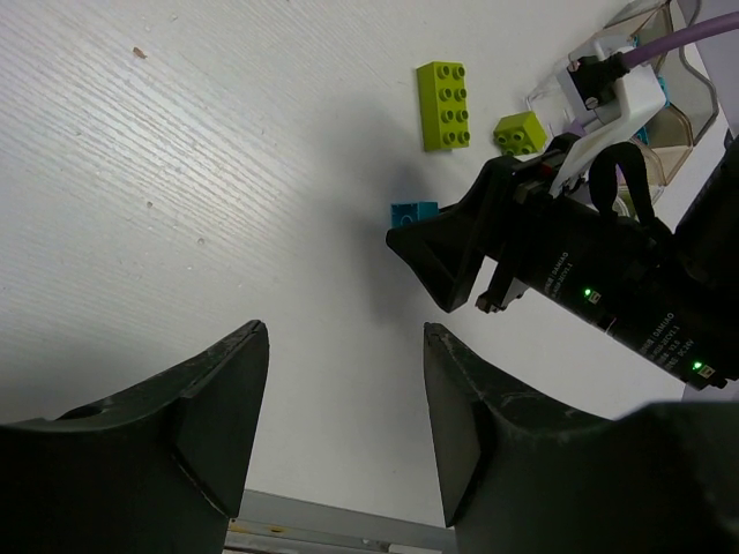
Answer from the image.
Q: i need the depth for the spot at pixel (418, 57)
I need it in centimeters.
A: 34.7 centimeters
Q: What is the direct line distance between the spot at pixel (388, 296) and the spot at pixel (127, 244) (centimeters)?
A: 18.5 centimeters
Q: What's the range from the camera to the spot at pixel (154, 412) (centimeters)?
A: 7.5 centimeters
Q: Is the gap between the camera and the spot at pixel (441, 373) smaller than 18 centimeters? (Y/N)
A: Y
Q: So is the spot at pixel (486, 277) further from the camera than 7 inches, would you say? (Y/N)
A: Y
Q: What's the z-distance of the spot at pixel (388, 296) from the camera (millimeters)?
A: 352 millimeters
